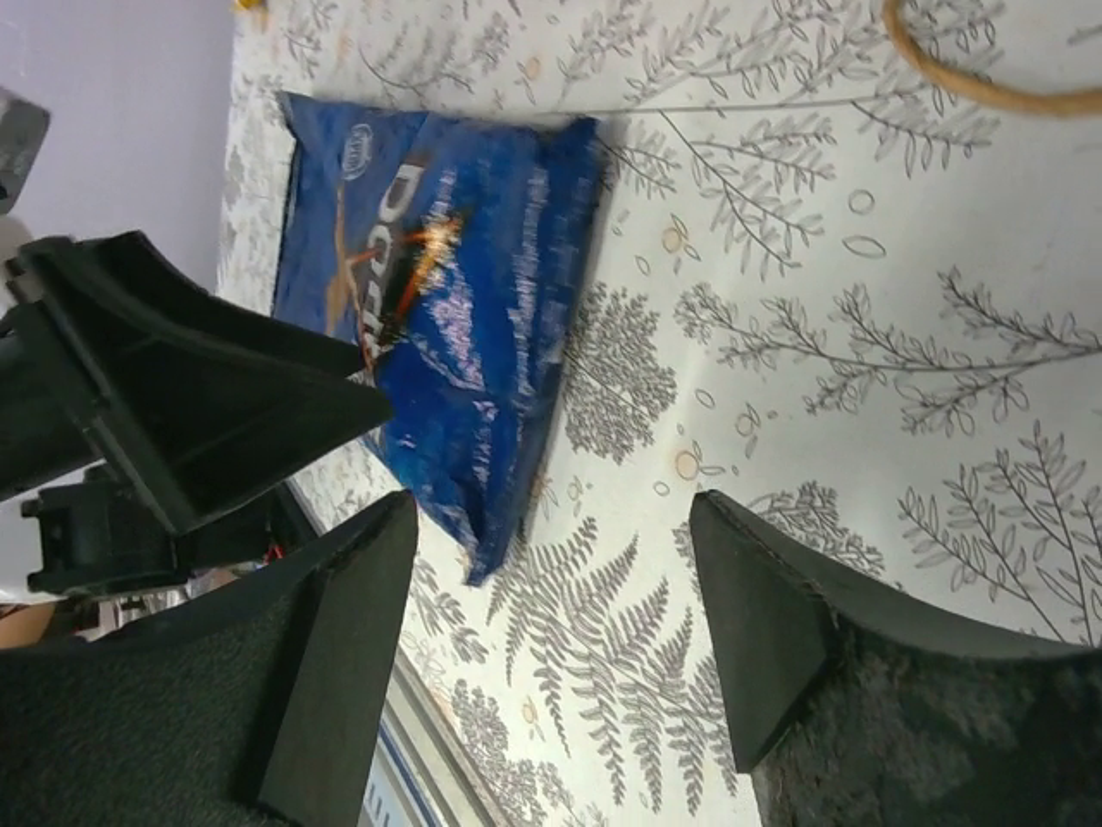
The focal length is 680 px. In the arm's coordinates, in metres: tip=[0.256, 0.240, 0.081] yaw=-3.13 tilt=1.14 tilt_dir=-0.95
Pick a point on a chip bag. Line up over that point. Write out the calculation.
Chip bag: at (438, 231)
Going straight down, the gripper lands at: (755, 479)
Gap right in the image ≈ -0.124 m
Gap up in the image ≈ 0.090 m
Image right, in the arm's axes = (cos(yaw), sin(yaw)) = (cos(-3.13), sin(-3.13)) = (-1.000, -0.012)
Image up, in the arm's axes = (-sin(yaw), cos(yaw)) = (0.012, -1.000)
Move = gap right * image right + gap up * image up = -0.124 * (-1.000, -0.012) + 0.090 * (0.012, -1.000) = (0.125, -0.089) m
Target = tip + move = (0.256, 0.240) + (0.125, -0.089) = (0.381, 0.151) m
Length of the move = sqrt(0.125^2 + (-0.089)^2) = 0.153 m
Lined up before moving (within 0.02 m)? 0.153 >= 0.02, so no
